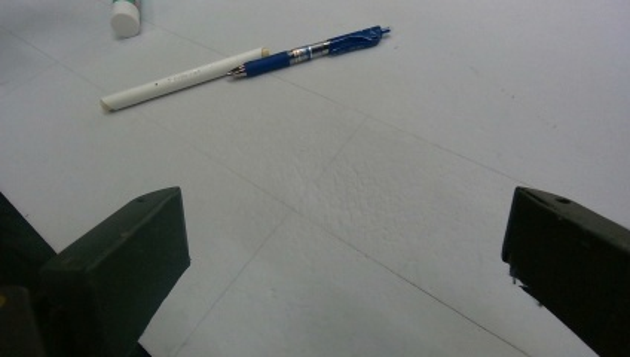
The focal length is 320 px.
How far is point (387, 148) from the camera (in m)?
0.222
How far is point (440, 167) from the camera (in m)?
0.209
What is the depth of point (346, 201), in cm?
20.3
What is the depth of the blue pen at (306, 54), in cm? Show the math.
Actual size ≈ 14.4 cm
Endpoints: (230, 75), (387, 32)
Size in the image = √((387 − 230)² + (75 − 32)²) = 163 px
Distance from the camera = focal length × actual size ÷ size in the image = 320 × 14.4 ÷ 163 = 28.3 cm
